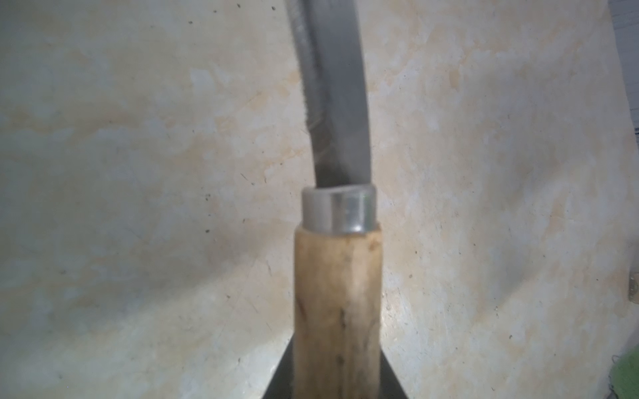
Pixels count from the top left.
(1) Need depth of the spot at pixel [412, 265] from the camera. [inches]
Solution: 7.5 inches
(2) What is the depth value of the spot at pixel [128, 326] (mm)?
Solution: 120 millimeters
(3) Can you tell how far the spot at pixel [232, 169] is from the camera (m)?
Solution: 0.142 meters
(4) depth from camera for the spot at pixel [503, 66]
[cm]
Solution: 24.3 centimeters
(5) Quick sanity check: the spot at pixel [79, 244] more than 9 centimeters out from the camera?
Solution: yes
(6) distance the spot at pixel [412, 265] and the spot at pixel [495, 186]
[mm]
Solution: 129 millimeters
